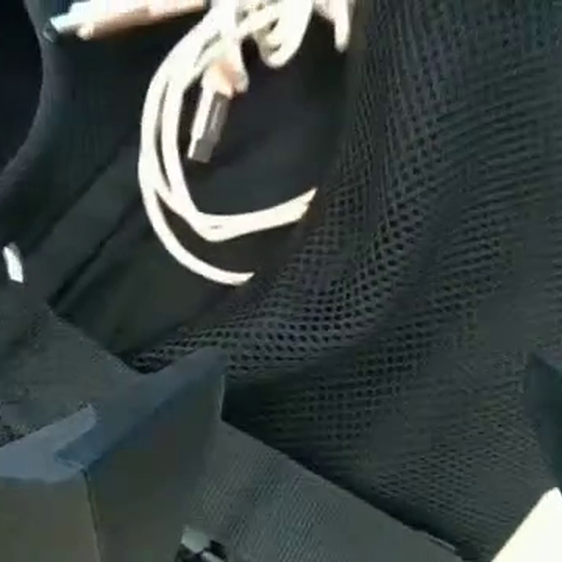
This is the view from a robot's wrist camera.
What is the forward (approach-axis) distance from the jaw tips to the black webbing strap at (x=308, y=517)? [metres]
About 0.019 metres
In the tool frame, what's the up/down move from the current aim to the black webbing strap at (x=308, y=517)? [metres]
Down 0.059 metres
L/R offset to the black webbing strap at (x=308, y=517) from the tips? [metres]
Left 0.017 metres
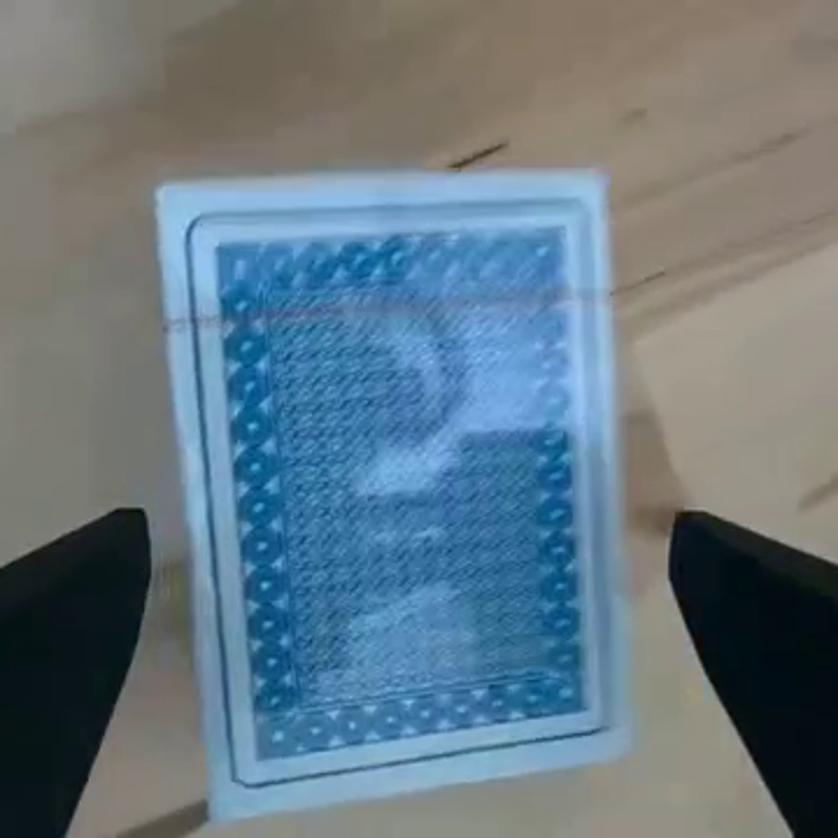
What is the forward (approach-axis) distance from the jaw tips to the blue-backed card deck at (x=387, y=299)? [metres]
About 0.007 metres
In the tool frame, what's the up/down move from the current aim to the blue-backed card deck? [metres]
Up 0.035 metres
L/R offset to the blue-backed card deck from the tips? [metres]
Left 0.005 metres
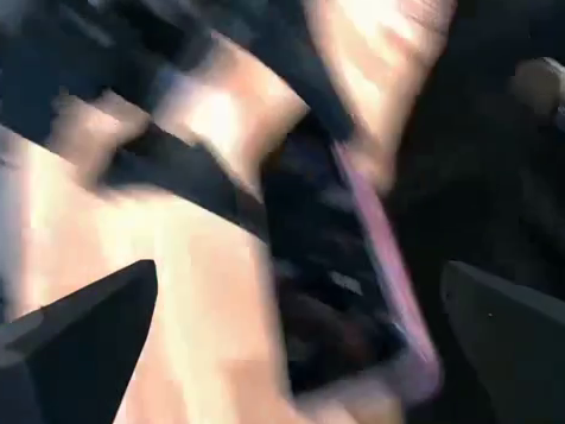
What is the forward (approach-axis) distance from the jaw tips to the black strap at (x=156, y=160)? [metres]
About 0.109 metres
In the tool frame, what's the up/down move from the current aim to the black strap at (x=156, y=160)? [metres]
Up 0.009 metres
L/R offset to the black strap at (x=156, y=160) from the tips? [metres]
Left 0.070 metres
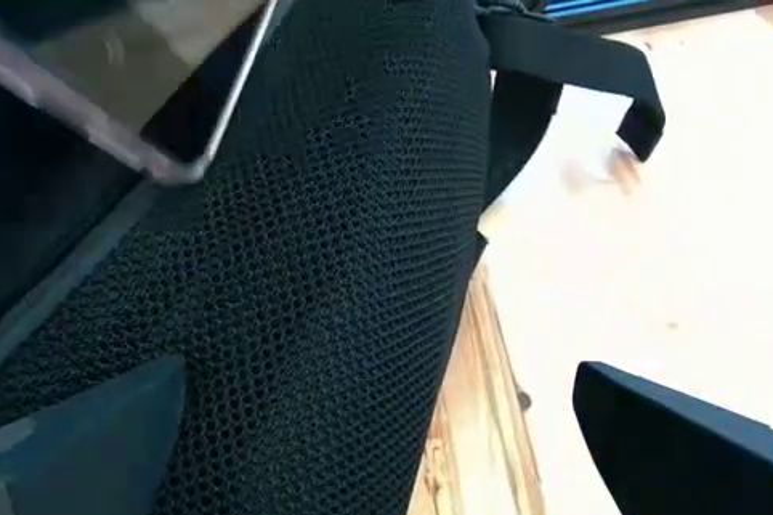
What is the forward (approach-axis) distance from the jaw tips to the black webbing strap? [metres]
About 0.188 metres
In the tool frame, what's the up/down move from the current aim to the black webbing strap? [metres]
Up 0.079 metres
L/R offset to the black webbing strap from the tips? [metres]
Right 0.094 metres
